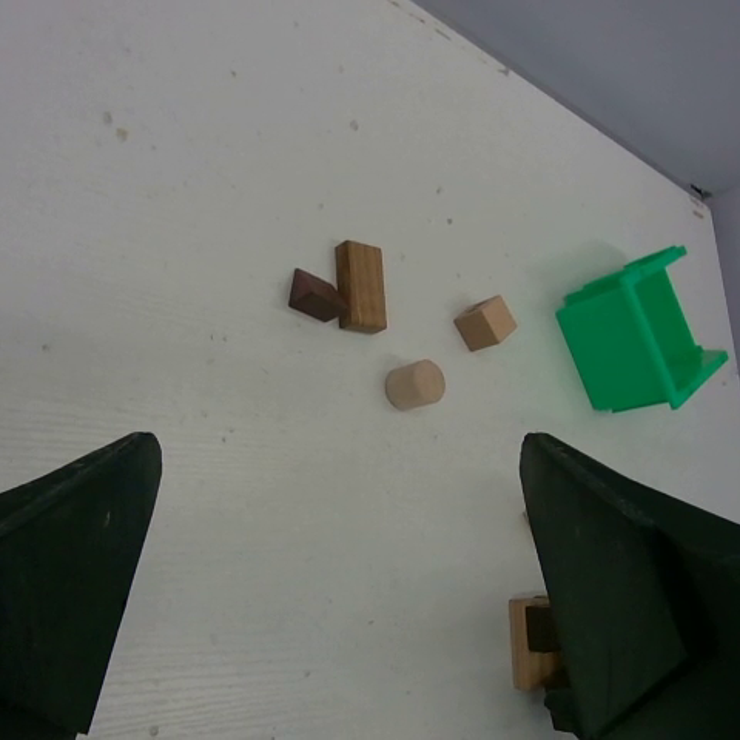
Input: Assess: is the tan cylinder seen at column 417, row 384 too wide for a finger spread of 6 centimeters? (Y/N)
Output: N.
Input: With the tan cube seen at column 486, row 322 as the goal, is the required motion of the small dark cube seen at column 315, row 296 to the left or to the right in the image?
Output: Right.
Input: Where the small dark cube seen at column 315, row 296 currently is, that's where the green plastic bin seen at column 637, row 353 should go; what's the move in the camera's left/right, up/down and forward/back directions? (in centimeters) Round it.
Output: Left 26 centimeters; up 3 centimeters; back 14 centimeters.
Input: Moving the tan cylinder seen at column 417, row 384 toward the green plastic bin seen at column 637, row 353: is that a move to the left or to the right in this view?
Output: Right.
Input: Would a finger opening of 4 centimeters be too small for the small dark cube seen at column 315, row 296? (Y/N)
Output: N.
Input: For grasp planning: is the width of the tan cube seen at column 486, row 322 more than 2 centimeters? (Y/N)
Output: Y.
